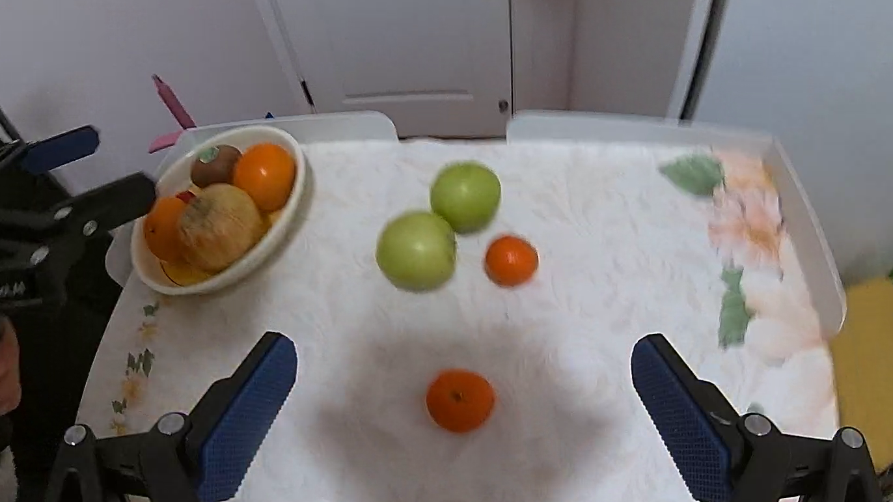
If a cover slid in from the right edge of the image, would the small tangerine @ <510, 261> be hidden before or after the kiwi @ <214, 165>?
before
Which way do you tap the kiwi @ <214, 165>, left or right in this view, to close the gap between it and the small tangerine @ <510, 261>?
right
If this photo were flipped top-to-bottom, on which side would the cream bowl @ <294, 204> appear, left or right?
left
